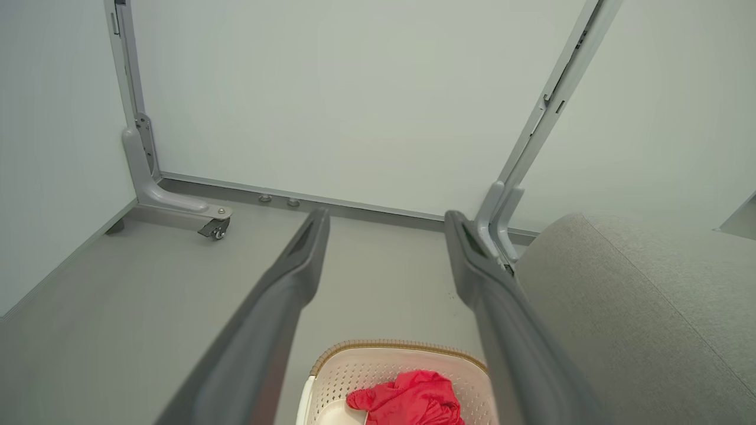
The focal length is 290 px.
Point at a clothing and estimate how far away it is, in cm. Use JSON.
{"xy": [413, 400], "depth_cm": 42.7}
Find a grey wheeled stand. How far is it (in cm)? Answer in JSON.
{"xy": [153, 196], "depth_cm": 65.1}
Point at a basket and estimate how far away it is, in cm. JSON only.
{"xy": [361, 363], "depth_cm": 45.8}
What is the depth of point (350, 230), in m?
0.880
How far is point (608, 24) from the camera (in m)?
0.640
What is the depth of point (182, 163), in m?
0.752
